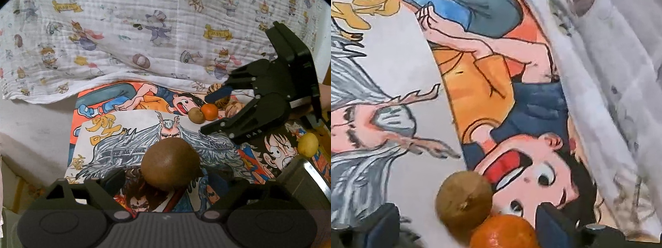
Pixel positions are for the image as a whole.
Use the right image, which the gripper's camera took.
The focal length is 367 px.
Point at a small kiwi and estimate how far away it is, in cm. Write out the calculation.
Pixel: (463, 202)
Edge pixels: (445, 225), (483, 177)
Size in pixels = √((483 - 445)² + (225 - 177)²) = 61 px
Physical size ≈ 3.0 cm
Distance from the camera = focal length · physical size / size in pixels = 367 · 3.0 / 61 = 18.0 cm
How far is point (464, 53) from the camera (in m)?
0.238
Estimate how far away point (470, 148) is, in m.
0.206
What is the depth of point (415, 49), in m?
0.228
